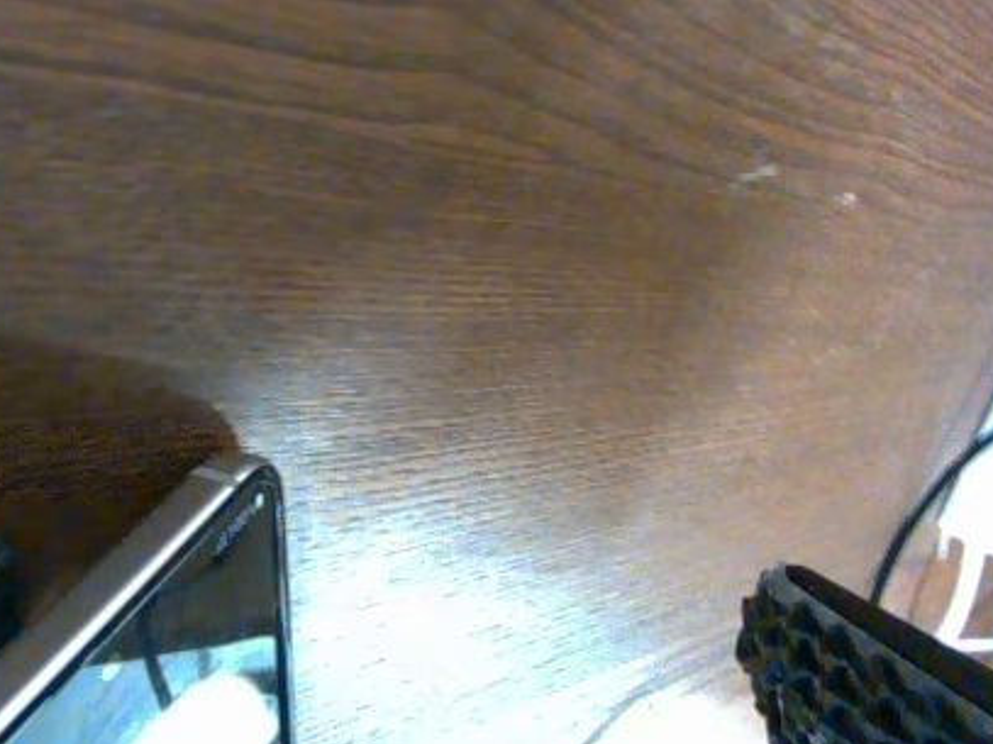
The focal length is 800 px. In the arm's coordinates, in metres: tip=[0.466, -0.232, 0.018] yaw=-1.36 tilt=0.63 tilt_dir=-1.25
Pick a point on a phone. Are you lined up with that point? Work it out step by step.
Phone: at (147, 672)
Spot straight below the gripper: (287, 501)
Gap right in the picture: about -0.026 m
Gap up in the picture: about -0.007 m
Picture right, in the arm's axes = (cos(yaw), sin(yaw)) = (cos(-1.36), sin(-1.36)) = (0.209, -0.978)
Picture up, in the arm's axes = (-sin(yaw), cos(yaw)) = (0.978, 0.209)
Move = gap right * picture right + gap up * picture up = -0.026 * (0.209, -0.978) + (-0.007) * (0.978, 0.209) = (-0.012, 0.024) m
New position = tip + move = (0.466, -0.232) + (-0.012, 0.024) = (0.454, -0.208) m
Length of the move = sqrt((-0.012)^2 + 0.024^2) = 0.027 m
Lined up (within 0.02 m)? 0.027 >= 0.02, so no
